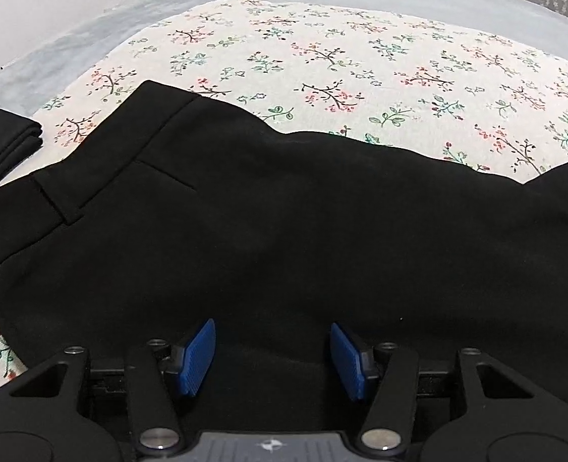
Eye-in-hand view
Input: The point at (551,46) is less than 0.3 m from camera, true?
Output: No
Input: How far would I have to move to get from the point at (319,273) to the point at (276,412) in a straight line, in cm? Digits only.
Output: 5.8
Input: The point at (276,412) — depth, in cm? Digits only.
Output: 11.8
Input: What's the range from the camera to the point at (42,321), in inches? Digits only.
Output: 4.9
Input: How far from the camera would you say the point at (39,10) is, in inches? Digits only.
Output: 31.3
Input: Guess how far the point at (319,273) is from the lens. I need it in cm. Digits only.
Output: 14.9
